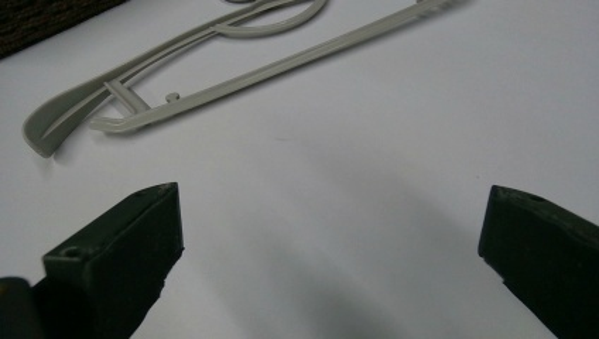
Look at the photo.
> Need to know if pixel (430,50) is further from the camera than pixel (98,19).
No.
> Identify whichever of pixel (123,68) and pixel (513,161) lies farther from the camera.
Pixel (123,68).
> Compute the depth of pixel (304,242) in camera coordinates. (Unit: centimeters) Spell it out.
Sixteen centimetres.
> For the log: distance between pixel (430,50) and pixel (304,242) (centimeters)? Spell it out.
Nineteen centimetres.
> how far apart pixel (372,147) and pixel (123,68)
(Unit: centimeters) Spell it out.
Twenty-two centimetres.
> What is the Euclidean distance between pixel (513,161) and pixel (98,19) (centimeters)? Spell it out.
Forty centimetres.
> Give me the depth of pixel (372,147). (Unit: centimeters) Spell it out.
Twenty centimetres.
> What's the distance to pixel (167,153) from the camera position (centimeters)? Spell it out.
Twenty-one centimetres.
